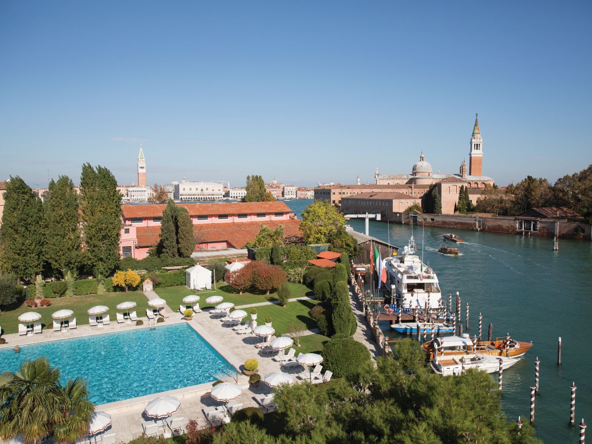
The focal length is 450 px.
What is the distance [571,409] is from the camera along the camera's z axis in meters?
15.2

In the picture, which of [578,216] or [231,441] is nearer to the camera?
[231,441]

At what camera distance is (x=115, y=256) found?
32163 mm

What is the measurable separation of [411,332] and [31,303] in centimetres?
2189

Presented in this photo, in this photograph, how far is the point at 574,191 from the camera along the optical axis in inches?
2674

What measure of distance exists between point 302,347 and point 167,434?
792 cm

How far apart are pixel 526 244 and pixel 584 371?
143 ft

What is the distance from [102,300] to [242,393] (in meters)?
16.4

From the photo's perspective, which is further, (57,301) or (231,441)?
(57,301)

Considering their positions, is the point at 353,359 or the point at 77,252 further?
the point at 77,252

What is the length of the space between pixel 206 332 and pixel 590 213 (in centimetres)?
6041

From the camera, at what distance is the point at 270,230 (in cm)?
4069

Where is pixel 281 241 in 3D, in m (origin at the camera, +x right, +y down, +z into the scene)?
(-1.24, 1.72, 40.03)

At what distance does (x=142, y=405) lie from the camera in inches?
594

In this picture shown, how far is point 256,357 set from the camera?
19.0 metres

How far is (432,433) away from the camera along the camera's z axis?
23.1 feet

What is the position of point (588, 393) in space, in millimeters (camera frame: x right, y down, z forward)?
(11627, 6824, 17402)

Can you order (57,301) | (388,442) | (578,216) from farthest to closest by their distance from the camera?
1. (578,216)
2. (57,301)
3. (388,442)

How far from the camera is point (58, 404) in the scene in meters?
12.0

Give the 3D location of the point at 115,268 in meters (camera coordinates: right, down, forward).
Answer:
(-13.11, 3.37, 33.11)

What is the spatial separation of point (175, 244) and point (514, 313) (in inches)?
989

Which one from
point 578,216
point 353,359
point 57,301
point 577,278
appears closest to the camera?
point 353,359

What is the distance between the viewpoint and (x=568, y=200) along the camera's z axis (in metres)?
70.8
